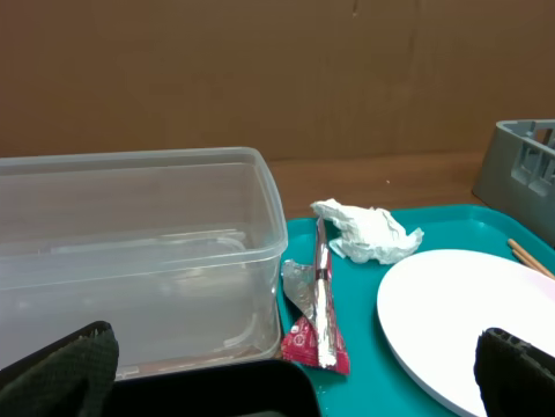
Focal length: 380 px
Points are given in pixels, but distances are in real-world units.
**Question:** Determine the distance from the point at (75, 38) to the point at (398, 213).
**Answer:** roughly 47.0 cm

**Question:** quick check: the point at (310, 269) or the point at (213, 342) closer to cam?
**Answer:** the point at (213, 342)

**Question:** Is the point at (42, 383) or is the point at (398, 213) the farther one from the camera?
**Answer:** the point at (398, 213)

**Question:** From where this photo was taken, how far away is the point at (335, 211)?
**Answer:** roughly 39.6 cm

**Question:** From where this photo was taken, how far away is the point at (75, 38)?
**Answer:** roughly 49.9 cm

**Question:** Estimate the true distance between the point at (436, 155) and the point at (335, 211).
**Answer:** roughly 35.7 cm

